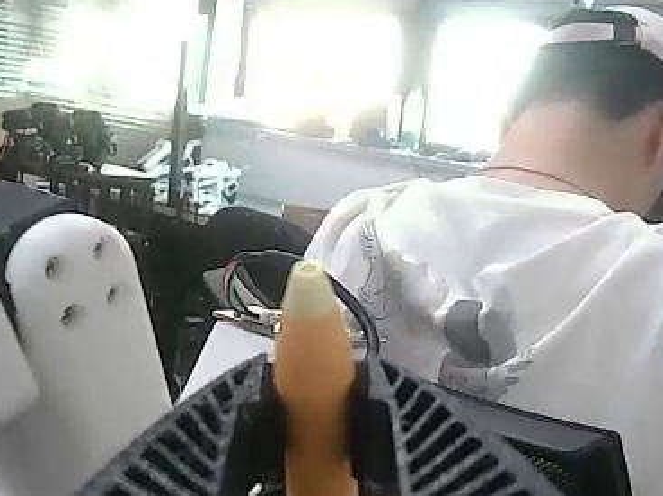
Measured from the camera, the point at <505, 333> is 51.8 cm away.
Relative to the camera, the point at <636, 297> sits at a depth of 49.7 cm.
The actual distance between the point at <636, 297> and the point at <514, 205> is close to 11.3 cm.
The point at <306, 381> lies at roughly 12.6 cm from the camera.
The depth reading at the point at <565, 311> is 51.6 cm.
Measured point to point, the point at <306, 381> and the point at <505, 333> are 41.1 cm apart.
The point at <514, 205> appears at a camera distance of 56.8 cm.
